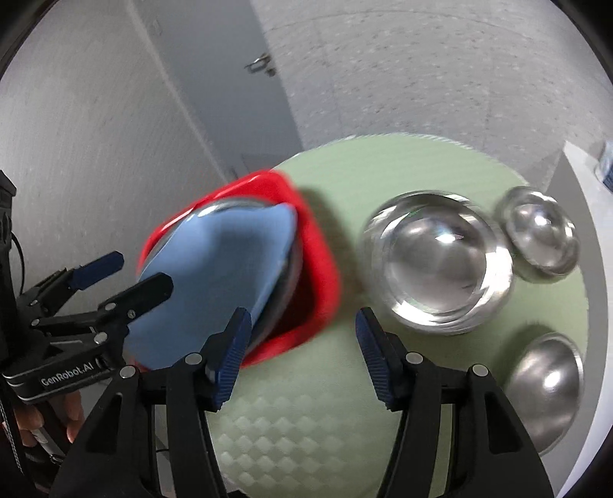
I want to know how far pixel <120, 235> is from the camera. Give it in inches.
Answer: 48.9 inches from the camera.
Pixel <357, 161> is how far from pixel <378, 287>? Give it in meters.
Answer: Close to 0.263 meters.
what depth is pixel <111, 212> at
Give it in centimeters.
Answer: That's 114.7 centimeters.
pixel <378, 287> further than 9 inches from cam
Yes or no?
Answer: No.
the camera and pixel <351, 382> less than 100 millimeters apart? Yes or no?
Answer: No.
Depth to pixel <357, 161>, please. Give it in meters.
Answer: Roughly 0.373 meters from the viewpoint.
